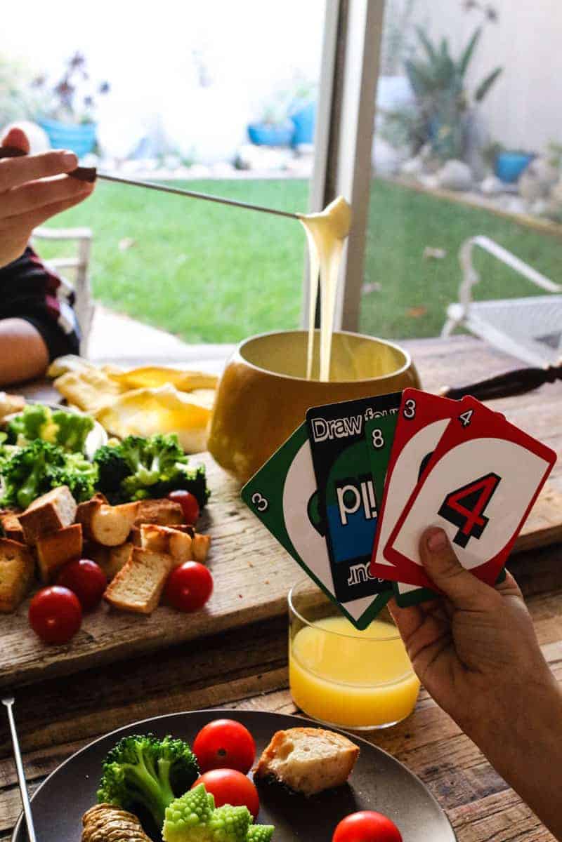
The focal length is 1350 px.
Along whichever side is longest, how long is the green 3 card near (301, 519), in cm?
=> The object referred to as the green 3 card near (301, 519) is roughly 9 cm long.
How much length does the uno card near (347, 488) have, in cm?
=> Measured along its longest side, the uno card near (347, 488) is about 9 cm.
please estimate depth for the uno card near (347, 488)
Measure in cm.
=> From where the picture was taken, the uno card near (347, 488) is about 63 cm away.
